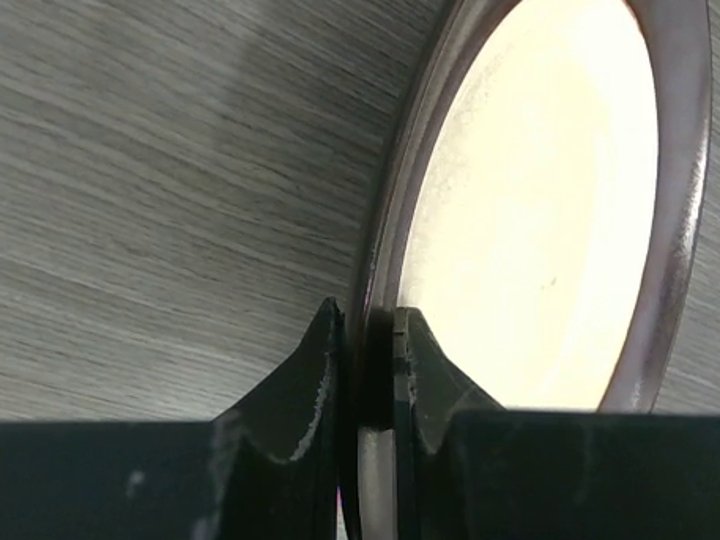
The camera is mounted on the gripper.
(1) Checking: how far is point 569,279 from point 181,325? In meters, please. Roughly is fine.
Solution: 0.14m
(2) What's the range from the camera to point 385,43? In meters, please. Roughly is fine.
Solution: 0.20m
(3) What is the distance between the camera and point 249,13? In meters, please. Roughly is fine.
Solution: 0.19m
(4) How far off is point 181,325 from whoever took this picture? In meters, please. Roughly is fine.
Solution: 0.20m
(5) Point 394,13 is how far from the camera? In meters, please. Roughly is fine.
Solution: 0.20m
